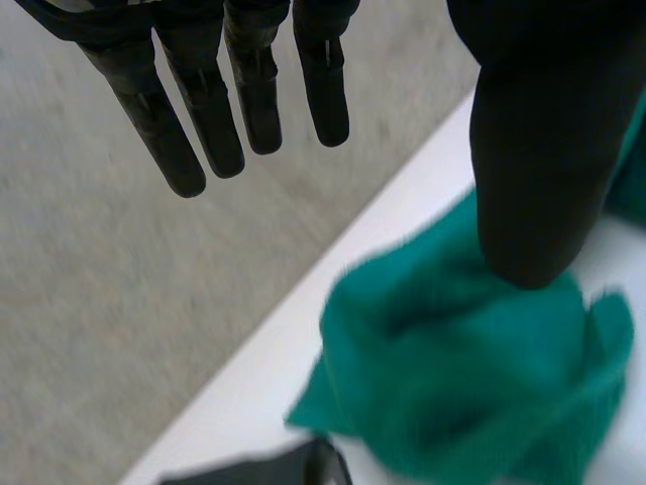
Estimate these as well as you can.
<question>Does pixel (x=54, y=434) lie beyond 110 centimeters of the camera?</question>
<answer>no</answer>
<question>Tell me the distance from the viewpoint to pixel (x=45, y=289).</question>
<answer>around 51.0 centimeters</answer>
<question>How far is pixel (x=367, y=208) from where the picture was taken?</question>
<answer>around 66.8 centimeters</answer>
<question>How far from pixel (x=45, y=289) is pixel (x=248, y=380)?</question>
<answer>around 28.9 centimeters</answer>
